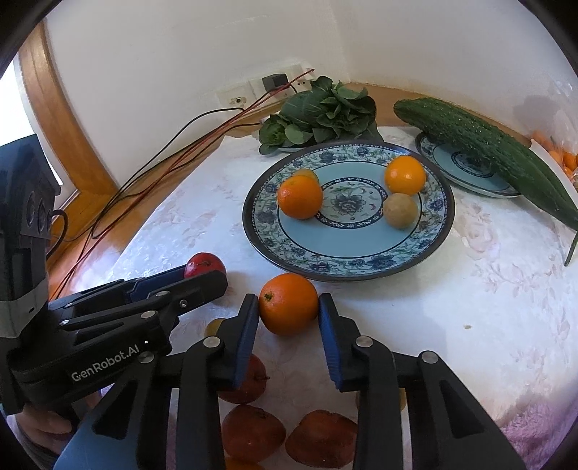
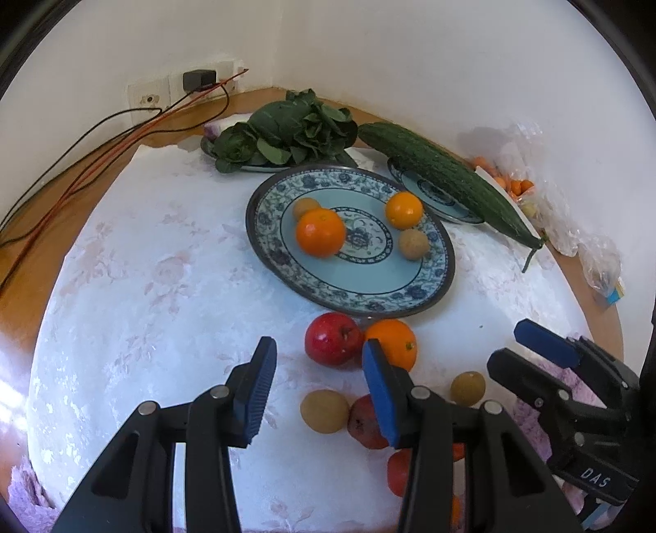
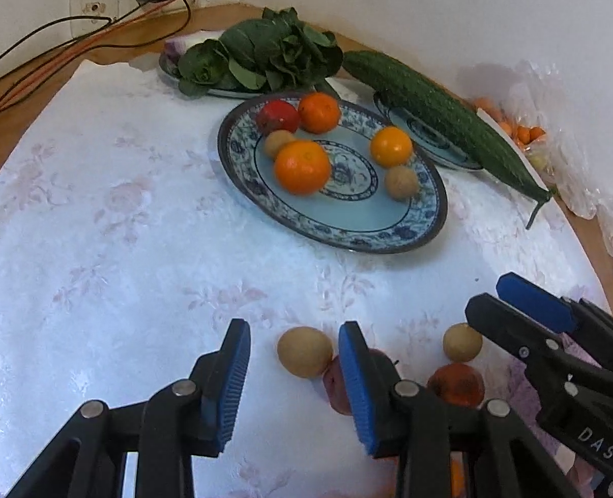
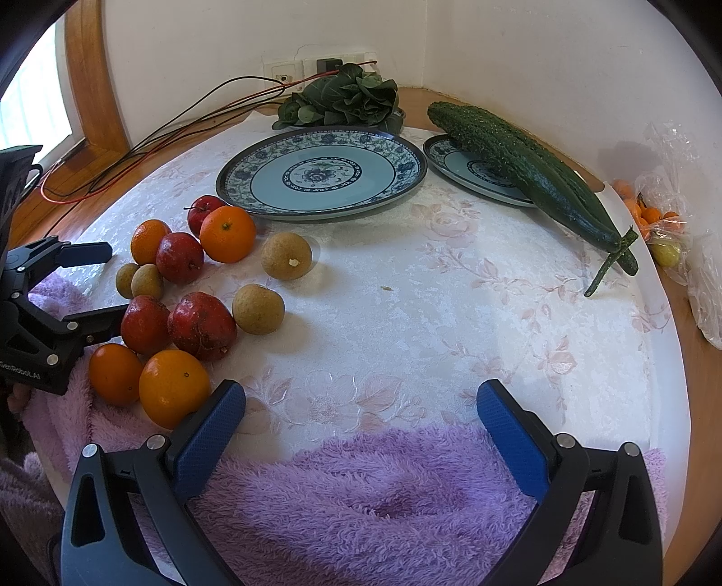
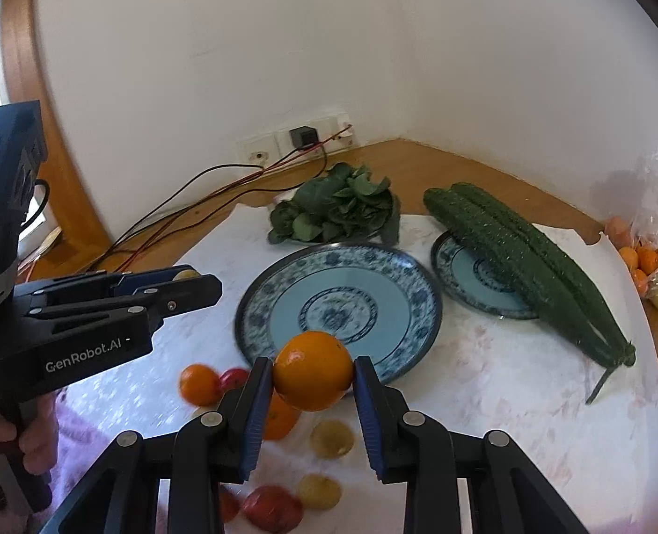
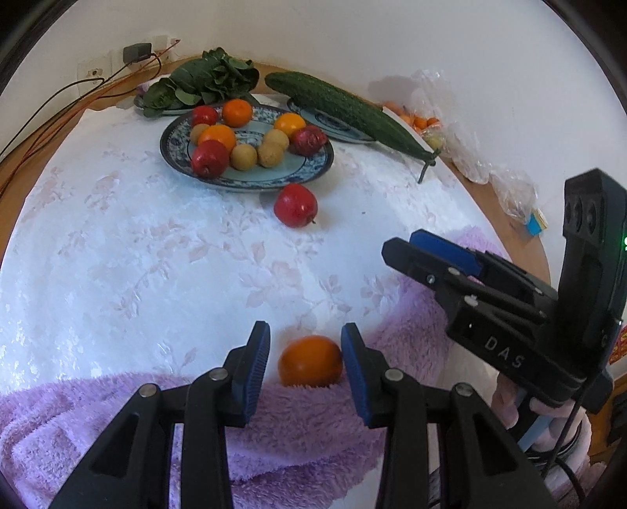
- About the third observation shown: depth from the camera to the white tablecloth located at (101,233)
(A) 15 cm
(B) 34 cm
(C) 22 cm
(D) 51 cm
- A
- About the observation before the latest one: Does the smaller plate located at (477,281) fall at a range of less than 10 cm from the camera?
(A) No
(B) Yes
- A
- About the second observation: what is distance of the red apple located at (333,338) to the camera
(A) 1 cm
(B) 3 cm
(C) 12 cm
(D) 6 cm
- C
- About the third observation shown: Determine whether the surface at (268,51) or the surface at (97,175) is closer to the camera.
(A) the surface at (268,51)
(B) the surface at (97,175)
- B
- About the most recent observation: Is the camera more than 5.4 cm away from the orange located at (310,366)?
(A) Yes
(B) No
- A
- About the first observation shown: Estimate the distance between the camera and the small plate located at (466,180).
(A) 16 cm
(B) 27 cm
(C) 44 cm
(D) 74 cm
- A
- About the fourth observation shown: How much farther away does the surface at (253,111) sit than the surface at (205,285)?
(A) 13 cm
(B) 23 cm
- B
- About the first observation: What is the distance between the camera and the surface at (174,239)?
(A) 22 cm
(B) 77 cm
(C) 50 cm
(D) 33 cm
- A
